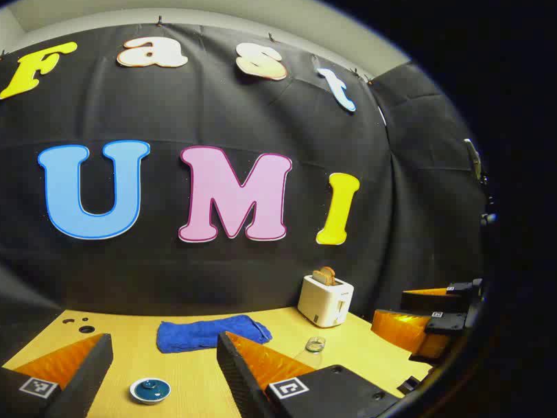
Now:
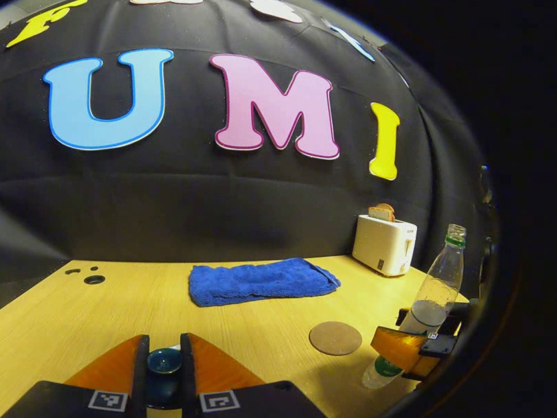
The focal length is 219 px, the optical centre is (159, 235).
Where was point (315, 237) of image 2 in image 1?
[262, 297]
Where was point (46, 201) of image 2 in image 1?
[46, 267]
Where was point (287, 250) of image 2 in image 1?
[240, 306]
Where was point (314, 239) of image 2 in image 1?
[261, 299]
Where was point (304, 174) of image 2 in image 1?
[253, 252]
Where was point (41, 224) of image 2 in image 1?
[41, 283]
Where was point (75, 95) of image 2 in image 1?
[67, 186]
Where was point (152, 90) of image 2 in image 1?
[130, 189]
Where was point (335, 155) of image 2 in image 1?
[282, 235]
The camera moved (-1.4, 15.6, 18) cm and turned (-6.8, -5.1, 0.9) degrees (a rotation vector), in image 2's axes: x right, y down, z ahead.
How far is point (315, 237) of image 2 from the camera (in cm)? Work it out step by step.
Match in image 1: (262, 297)
Lens distortion: too large to triangulate
Estimated depth ≈ 52.3 cm
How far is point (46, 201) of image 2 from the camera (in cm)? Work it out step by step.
Match in image 1: (46, 267)
Lens distortion: too large to triangulate
Estimated depth ≈ 55.3 cm
